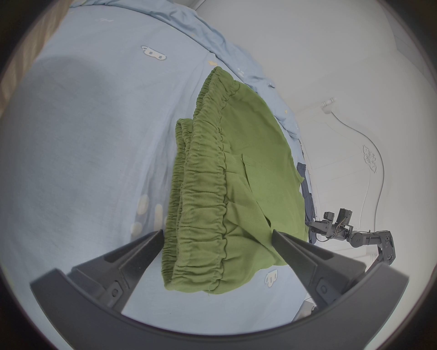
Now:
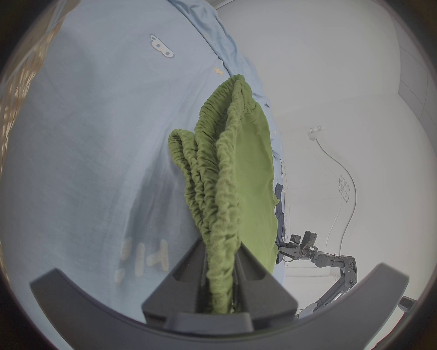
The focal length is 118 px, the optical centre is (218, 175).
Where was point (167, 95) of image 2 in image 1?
[167, 89]
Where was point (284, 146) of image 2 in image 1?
[301, 126]
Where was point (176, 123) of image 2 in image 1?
[179, 111]
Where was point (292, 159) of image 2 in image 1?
[311, 137]
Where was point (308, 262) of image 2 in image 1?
[344, 242]
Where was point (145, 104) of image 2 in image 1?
[150, 98]
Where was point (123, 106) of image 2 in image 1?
[133, 101]
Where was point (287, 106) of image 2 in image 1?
[294, 85]
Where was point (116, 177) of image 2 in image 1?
[133, 149]
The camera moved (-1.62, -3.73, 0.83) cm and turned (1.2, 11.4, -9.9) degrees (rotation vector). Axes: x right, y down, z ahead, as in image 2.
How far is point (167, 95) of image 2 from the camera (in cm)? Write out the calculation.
In image 1: (167, 89)
Lens distortion: too large to triangulate
Depth ~ 11.5 cm
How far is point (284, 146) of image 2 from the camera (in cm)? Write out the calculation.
In image 1: (301, 126)
Lens distortion: too large to triangulate
Depth ~ 118.7 cm
